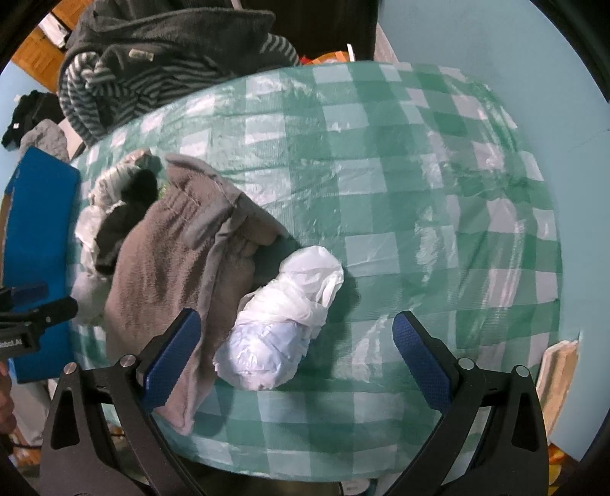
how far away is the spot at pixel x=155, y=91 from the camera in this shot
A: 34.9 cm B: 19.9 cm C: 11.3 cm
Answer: A
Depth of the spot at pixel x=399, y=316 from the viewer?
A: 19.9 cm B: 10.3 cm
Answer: B
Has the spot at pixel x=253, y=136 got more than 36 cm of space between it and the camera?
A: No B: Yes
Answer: A
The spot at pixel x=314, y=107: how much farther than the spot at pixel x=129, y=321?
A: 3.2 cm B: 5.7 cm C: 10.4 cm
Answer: B
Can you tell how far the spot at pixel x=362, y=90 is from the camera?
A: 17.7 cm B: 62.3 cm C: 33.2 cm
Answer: A
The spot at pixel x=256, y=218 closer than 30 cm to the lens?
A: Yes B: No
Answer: A
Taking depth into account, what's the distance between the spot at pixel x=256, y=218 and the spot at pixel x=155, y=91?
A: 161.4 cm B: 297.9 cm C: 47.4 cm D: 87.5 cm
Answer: C
